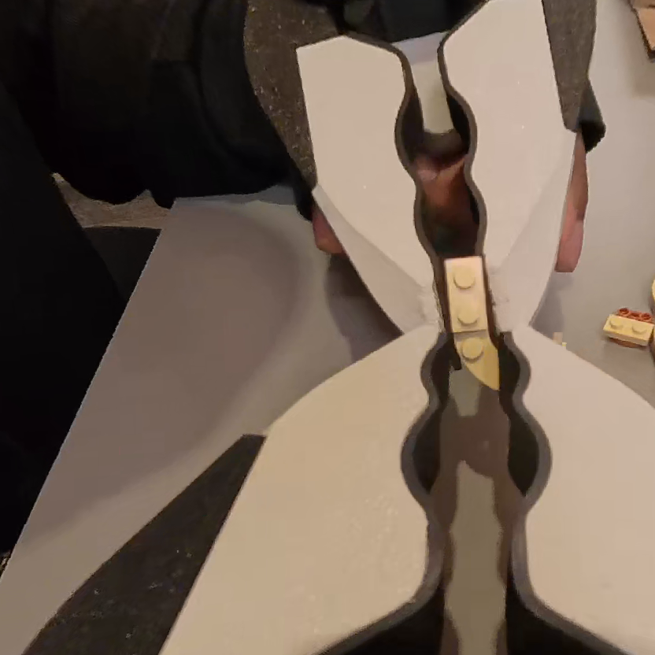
Query: How far into the scene is the spot at pixel column 215, row 2, counting from the camera?
(1) 12 inches (2) 105 inches (3) 51 inches (4) 24 inches
Result: 1
Query: Which of the two, the spot at pixel column 253, row 136 or the spot at pixel column 610, row 449, is further from the camera?
(1) the spot at pixel column 610, row 449 (2) the spot at pixel column 253, row 136
Result: 2
Query: How far into the scene is the spot at pixel column 612, row 160, counting from the camera?
(1) 11 inches (2) 27 inches (3) 17 inches
Result: 1
Query: How far would I have to move to get from the spot at pixel column 612, row 160 to the spot at pixel column 229, row 330 in a straight line?
(1) 12 inches (2) 5 inches (3) 7 inches (4) 19 inches
Result: 3
Query: What distance separates the spot at pixel column 530, row 385 from the camera?
(1) 4 inches (2) 15 inches (3) 2 inches (4) 8 inches
Result: 1
Query: Can you estimate how far the spot at pixel column 530, row 385 is from the spot at pixel column 215, row 2?
(1) 10 inches (2) 6 inches
Result: 1
Query: Need to know the nearer one: the spot at pixel column 87, row 625 or the spot at pixel column 229, row 330.
(1) the spot at pixel column 229, row 330 (2) the spot at pixel column 87, row 625
Result: 2
